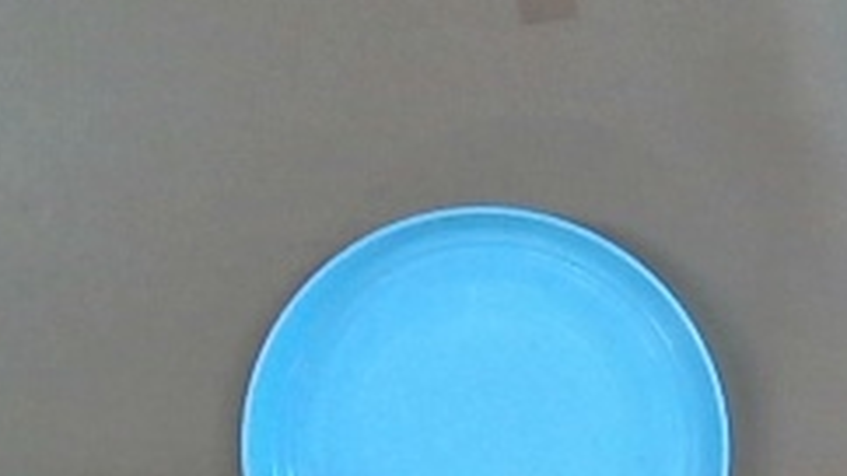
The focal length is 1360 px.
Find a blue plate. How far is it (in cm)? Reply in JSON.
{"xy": [488, 449], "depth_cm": 56.7}
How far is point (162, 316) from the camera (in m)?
0.570
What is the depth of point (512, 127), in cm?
55.9
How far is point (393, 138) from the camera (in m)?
0.560
